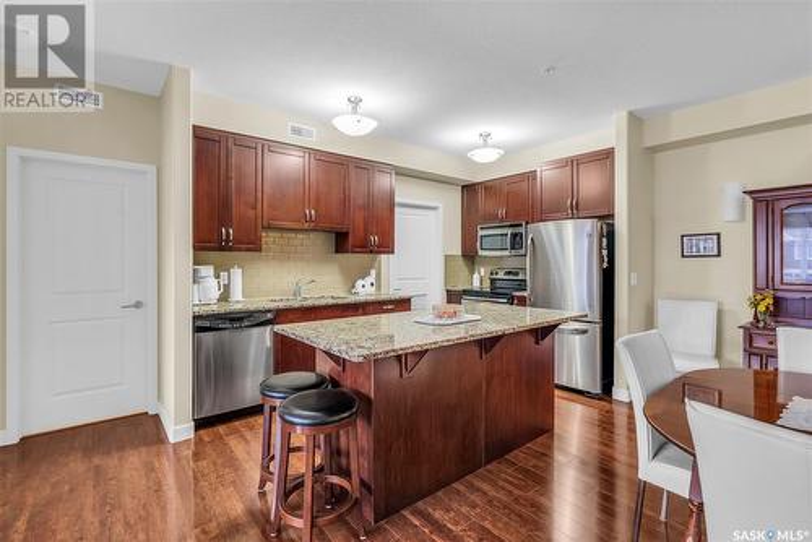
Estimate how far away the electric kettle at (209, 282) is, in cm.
343.0
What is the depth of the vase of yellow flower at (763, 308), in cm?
328.5
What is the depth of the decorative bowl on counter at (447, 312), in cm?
252.4
